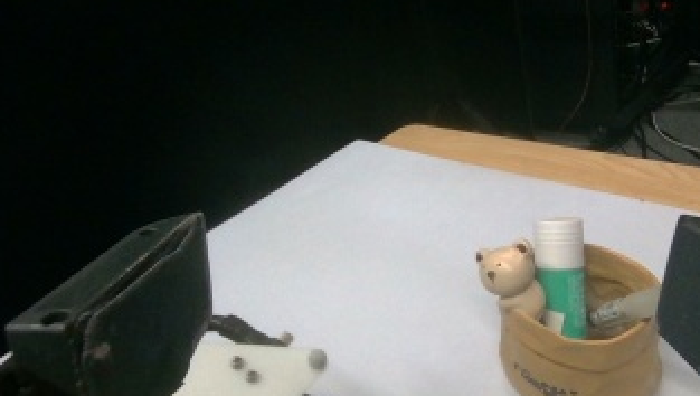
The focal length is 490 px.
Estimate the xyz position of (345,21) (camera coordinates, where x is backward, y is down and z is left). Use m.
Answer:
(-1.184, -0.426, 0.008)

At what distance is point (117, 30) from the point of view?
2.813 ft

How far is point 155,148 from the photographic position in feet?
3.03

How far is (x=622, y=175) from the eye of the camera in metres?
0.46

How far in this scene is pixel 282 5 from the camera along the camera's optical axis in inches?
41.85

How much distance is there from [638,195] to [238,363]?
40.1 centimetres

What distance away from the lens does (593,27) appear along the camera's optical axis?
1.37 meters

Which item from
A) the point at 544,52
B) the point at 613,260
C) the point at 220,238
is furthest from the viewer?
the point at 544,52

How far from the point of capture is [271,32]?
105.2 cm

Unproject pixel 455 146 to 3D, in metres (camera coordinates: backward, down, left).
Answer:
(-0.630, -0.067, -0.138)

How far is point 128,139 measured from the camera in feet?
2.93

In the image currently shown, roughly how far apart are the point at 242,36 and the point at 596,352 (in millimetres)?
950

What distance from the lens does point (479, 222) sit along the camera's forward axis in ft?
1.45

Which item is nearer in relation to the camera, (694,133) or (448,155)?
(448,155)

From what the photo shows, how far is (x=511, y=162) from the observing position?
0.55 m

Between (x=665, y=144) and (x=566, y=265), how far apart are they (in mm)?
1601

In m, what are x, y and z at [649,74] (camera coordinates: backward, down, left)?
(-1.638, -0.433, -1.053)

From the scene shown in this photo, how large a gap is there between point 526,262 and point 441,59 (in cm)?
138.6

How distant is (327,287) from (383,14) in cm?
101.4

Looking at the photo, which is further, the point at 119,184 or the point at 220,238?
the point at 119,184

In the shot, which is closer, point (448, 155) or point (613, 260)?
point (613, 260)

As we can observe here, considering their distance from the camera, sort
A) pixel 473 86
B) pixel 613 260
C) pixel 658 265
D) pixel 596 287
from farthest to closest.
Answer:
pixel 473 86 → pixel 658 265 → pixel 596 287 → pixel 613 260

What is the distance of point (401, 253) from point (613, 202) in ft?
0.62
